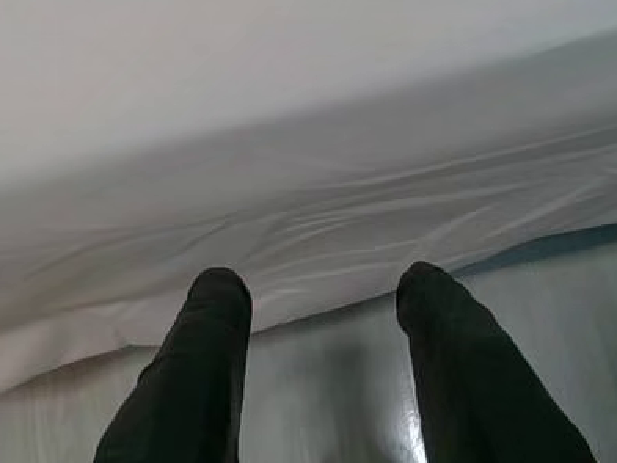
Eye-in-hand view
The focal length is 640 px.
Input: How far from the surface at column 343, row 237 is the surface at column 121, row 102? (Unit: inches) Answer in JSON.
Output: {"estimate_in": 4.7}
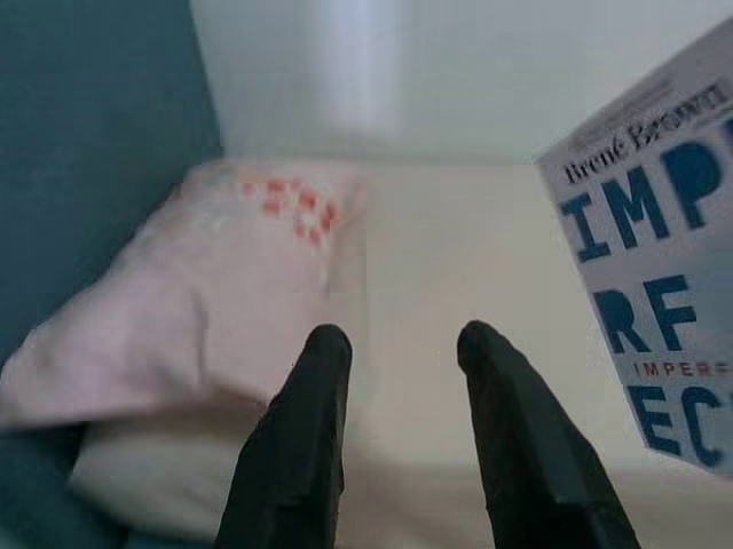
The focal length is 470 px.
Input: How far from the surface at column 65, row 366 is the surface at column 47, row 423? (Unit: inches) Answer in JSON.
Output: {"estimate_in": 2.4}
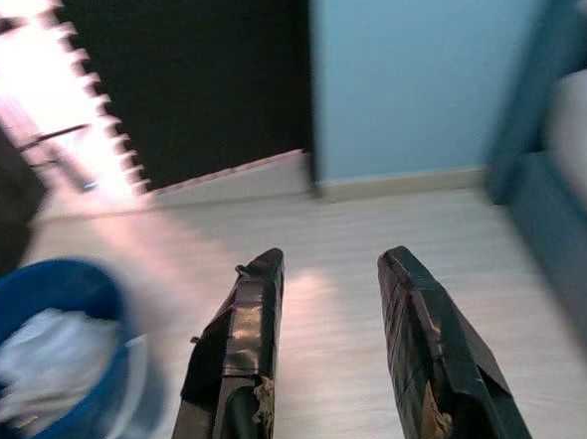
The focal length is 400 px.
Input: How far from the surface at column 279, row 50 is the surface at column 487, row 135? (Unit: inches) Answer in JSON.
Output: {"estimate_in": 20.2}
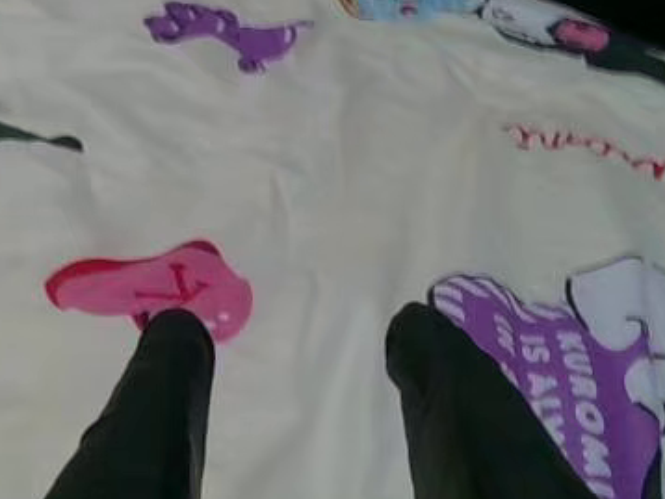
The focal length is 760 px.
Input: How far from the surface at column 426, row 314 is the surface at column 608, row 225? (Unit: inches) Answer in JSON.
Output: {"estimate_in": 11.0}
